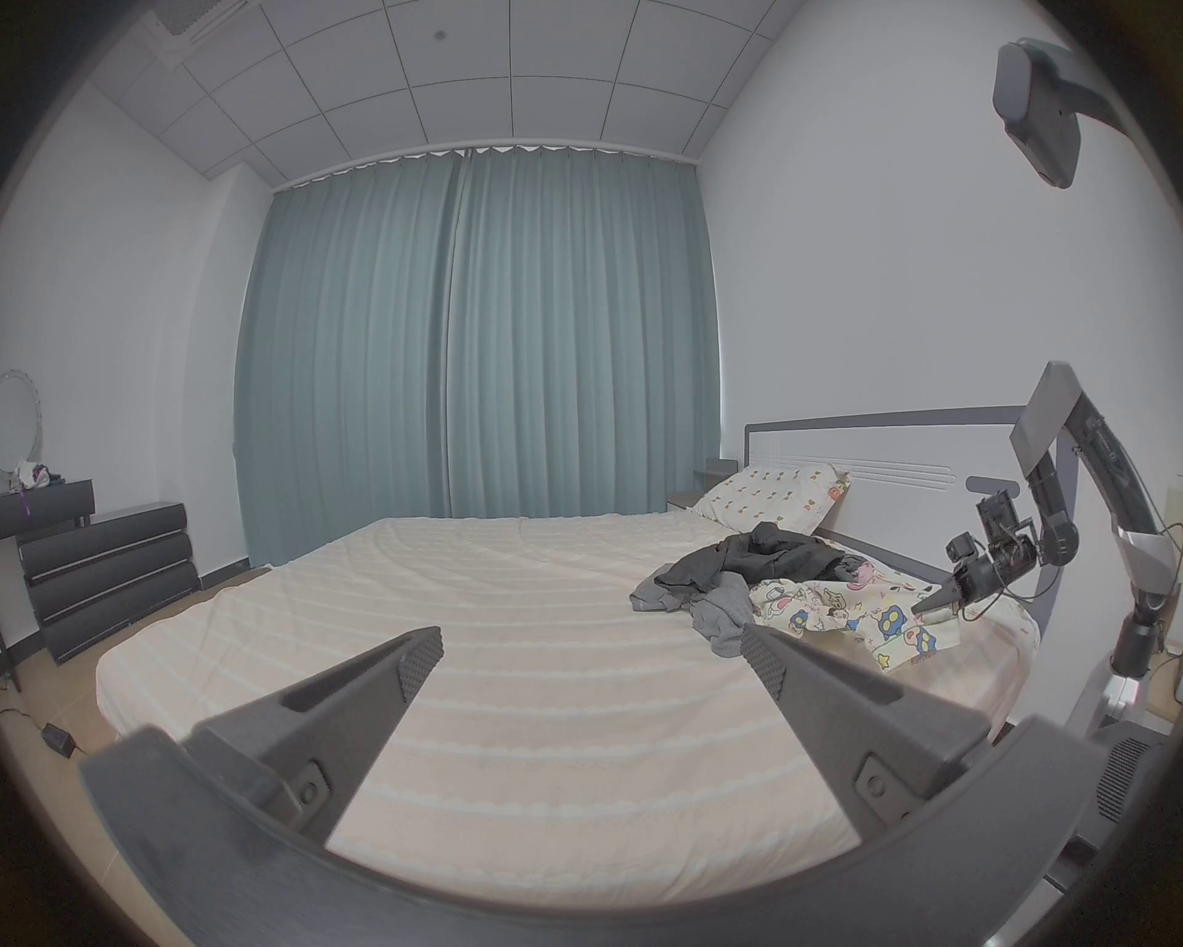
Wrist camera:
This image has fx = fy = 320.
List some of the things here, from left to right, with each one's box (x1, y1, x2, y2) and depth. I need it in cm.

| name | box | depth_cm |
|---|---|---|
| teal curtain | [445, 148, 720, 517] | 183.3 |
| dark gray clothing | [652, 522, 861, 598] | 72.9 |
| white patterned pillow | [693, 464, 850, 535] | 100.7 |

